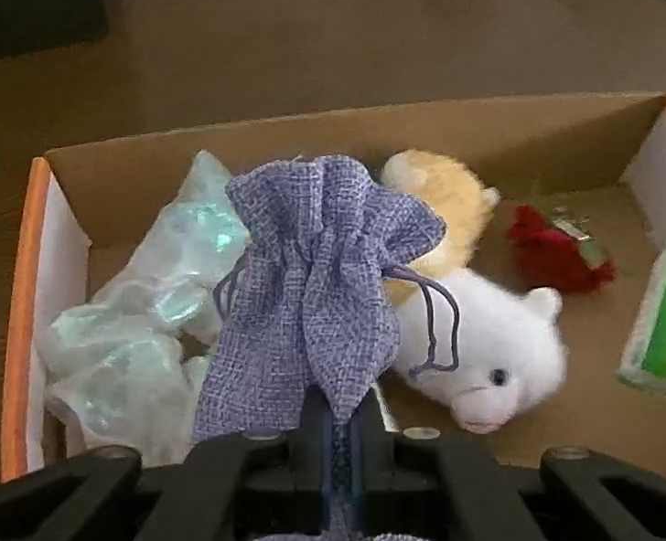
* **depth reading for pixel (x=495, y=68) (centimeters):** 45.6
* **far object the purple drawstring pouch at (x=320, y=299) vs the orange-edged cardboard box at (x=18, y=317):** orange-edged cardboard box
* **proximity winner the plush toy at (x=485, y=344) vs pixel (x=211, y=517):** pixel (x=211, y=517)
* **true distance the plush toy at (x=485, y=344) to the purple drawstring pouch at (x=320, y=299) (centimeters):** 12.8
